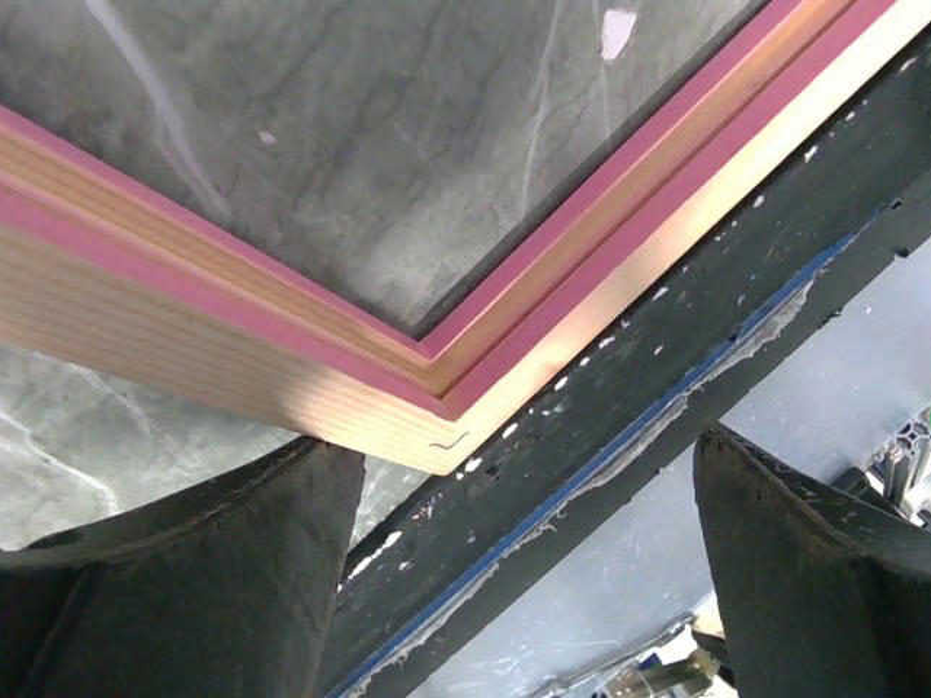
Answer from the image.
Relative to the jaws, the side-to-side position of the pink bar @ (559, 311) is 7 millimeters to the right.
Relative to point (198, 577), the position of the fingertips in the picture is higher.
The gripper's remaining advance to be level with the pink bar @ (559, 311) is 21 millimeters.
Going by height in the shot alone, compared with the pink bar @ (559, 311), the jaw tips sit lower.
